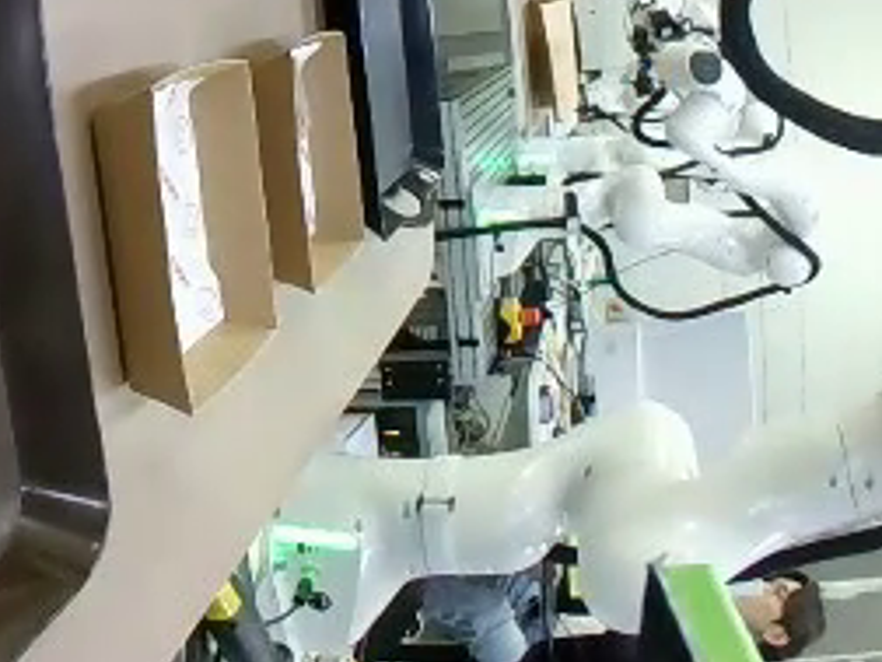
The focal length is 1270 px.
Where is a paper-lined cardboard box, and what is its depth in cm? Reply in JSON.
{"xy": [152, 222], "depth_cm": 52.5}
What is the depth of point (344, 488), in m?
1.151
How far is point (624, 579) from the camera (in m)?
1.027
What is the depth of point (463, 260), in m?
2.740
